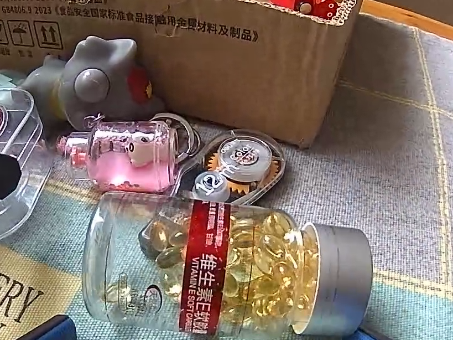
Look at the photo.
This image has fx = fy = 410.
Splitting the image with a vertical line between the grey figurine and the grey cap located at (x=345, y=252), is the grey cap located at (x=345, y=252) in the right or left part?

Right.

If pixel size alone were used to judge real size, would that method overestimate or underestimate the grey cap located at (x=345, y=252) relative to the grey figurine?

Overestimate.

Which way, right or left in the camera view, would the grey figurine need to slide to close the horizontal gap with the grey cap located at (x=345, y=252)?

Right.

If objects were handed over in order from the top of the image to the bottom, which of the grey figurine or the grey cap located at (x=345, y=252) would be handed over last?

The grey cap.

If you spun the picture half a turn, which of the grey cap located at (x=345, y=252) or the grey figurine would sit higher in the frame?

The grey cap.

